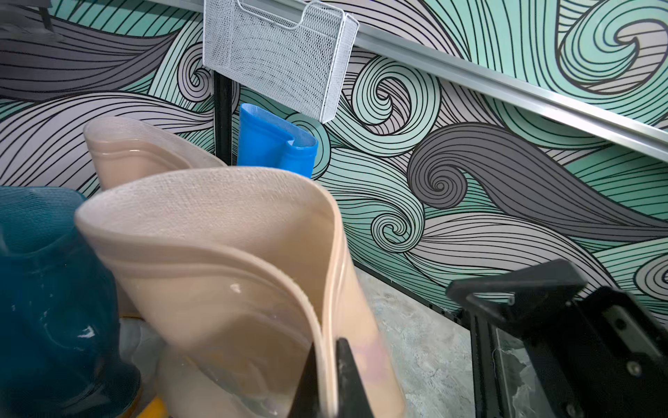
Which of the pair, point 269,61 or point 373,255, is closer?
point 269,61

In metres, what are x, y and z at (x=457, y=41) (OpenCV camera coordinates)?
(0.205, -0.258, 0.375)

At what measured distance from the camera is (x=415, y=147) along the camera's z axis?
1.535 feet

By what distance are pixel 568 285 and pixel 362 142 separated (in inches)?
16.05

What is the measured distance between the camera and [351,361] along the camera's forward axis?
0.256 feet

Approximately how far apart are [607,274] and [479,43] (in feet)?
1.499

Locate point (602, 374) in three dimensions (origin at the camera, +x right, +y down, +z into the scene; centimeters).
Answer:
(16.9, 9.3, 14.4)

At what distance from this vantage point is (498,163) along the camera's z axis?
427 millimetres

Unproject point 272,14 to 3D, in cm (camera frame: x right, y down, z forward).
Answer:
(-9.8, -31.8, 40.0)

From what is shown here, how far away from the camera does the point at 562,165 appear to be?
0.397 metres

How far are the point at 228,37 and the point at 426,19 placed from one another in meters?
0.351

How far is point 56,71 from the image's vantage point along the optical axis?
326 mm

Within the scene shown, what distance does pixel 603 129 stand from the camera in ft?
1.132

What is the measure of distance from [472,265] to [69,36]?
31.01 inches

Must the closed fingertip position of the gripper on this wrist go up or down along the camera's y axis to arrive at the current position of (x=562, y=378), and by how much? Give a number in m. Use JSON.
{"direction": "down", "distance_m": 0.055}

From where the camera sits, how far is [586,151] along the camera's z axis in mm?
379

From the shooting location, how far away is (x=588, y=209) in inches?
16.14

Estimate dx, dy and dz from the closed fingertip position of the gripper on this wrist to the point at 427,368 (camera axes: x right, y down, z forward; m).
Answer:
(0.173, 0.207, 0.321)

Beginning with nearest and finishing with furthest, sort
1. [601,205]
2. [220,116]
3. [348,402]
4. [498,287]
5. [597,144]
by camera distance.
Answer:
[348,402] → [498,287] → [597,144] → [601,205] → [220,116]

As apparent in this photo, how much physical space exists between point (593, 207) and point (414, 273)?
1.124 feet

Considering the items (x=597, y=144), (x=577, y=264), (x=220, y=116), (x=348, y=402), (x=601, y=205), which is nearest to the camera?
(x=348, y=402)

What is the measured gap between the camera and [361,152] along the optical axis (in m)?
0.516

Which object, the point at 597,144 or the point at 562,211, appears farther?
the point at 562,211

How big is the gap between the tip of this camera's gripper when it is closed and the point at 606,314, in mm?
192

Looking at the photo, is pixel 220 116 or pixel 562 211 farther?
pixel 220 116

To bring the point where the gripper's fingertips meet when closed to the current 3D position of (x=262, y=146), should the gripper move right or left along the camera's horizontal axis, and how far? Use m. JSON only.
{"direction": "left", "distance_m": 0.109}

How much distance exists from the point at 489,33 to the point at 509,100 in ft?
0.327
